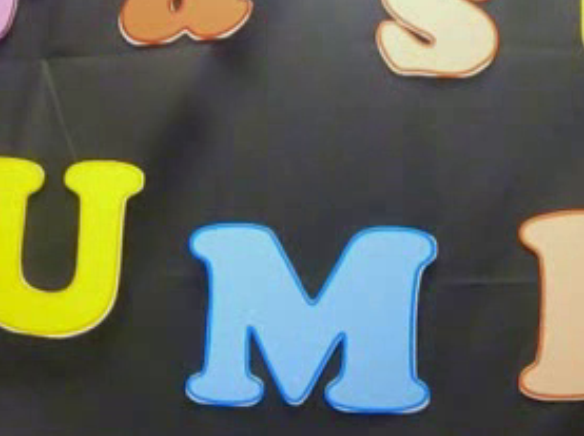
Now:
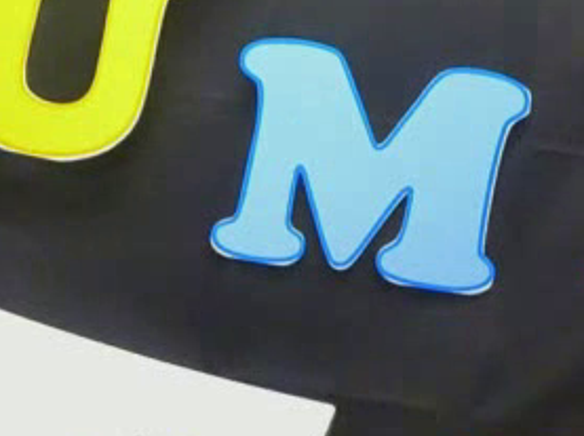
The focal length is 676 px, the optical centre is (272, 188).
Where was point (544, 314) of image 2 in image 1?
[480, 421]
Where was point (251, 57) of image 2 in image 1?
[199, 242]
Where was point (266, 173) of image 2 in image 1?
[224, 334]
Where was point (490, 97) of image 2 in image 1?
[401, 248]
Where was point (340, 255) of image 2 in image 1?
[294, 393]
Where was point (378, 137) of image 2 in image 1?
[311, 295]
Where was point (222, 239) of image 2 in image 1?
[195, 389]
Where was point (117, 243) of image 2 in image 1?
[111, 398]
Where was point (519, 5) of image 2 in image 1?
[418, 161]
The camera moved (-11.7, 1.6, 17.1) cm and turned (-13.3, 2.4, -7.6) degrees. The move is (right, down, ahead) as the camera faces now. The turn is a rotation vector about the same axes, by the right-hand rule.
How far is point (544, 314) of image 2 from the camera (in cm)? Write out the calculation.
Same point in image 1: (480, 421)
Lens distortion: too large to triangulate
Estimated depth ≈ 73.6 cm
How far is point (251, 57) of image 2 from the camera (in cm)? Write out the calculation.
Same point in image 1: (199, 242)
Lens distortion: too large to triangulate
Estimated depth ≈ 77.3 cm
